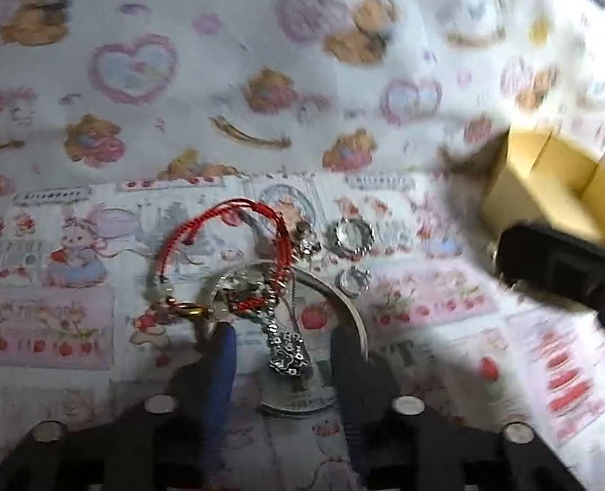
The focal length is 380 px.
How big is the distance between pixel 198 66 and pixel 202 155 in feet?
0.158

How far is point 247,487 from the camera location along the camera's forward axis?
105 millimetres

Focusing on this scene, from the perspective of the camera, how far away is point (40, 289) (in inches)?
4.97

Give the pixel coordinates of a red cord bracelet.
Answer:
(232, 231)

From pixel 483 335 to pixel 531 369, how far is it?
3.3 cm

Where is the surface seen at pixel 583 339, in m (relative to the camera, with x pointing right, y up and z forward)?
(0.160, -0.054, 0.166)

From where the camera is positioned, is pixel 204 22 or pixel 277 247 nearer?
pixel 204 22

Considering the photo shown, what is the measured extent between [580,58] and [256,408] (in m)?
0.259

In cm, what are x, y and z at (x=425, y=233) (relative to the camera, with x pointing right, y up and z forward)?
(6.5, 0.6, 19.1)

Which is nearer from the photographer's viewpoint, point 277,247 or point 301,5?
point 301,5

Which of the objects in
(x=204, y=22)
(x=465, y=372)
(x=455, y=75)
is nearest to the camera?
(x=204, y=22)

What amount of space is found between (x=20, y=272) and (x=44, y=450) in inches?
4.02

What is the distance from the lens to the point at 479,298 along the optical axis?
172 millimetres

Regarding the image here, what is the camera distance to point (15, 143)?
0.132 metres

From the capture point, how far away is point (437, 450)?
6.4 cm

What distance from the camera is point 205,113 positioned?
0.518 feet

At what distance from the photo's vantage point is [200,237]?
161mm

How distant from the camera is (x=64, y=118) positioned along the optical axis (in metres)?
0.134
